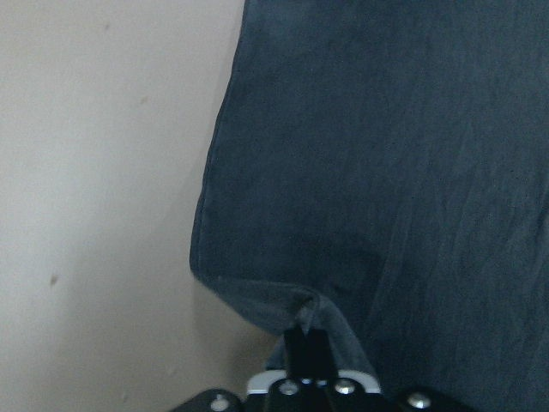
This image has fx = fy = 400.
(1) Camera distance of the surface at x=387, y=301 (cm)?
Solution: 21.0 centimeters
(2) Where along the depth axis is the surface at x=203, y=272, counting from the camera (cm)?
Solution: 20.3 centimeters
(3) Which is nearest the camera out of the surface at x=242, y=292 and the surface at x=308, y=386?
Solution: the surface at x=308, y=386
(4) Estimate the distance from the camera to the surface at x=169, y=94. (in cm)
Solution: 24.1 centimeters
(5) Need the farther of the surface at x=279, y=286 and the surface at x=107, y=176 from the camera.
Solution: the surface at x=107, y=176
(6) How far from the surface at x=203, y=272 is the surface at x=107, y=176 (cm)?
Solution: 8.3 centimeters
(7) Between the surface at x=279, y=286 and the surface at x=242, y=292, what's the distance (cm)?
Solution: 2.2 centimeters
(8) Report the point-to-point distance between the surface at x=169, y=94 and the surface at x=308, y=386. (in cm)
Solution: 19.2 centimeters
